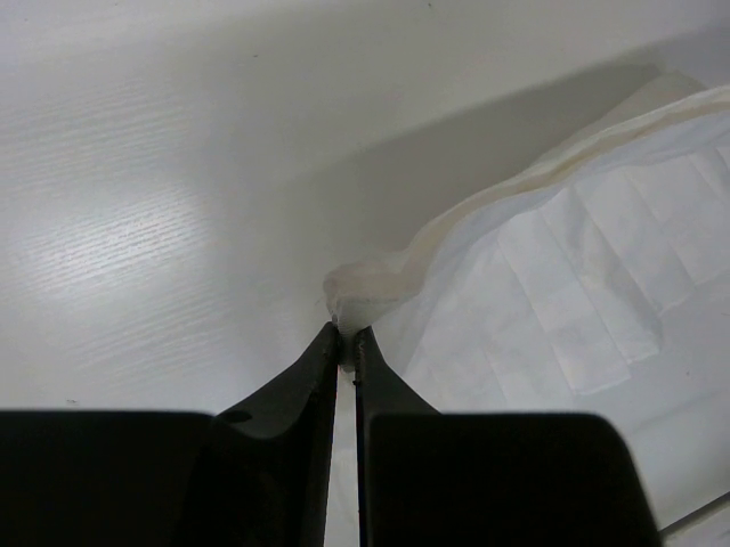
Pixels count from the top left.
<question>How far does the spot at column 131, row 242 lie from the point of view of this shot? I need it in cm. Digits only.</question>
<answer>28.8</answer>
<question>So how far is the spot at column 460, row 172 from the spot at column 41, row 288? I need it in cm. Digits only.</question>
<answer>29.6</answer>
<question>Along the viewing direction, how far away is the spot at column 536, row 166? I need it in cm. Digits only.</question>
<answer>34.1</answer>
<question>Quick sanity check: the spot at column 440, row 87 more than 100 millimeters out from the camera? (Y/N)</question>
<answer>Y</answer>
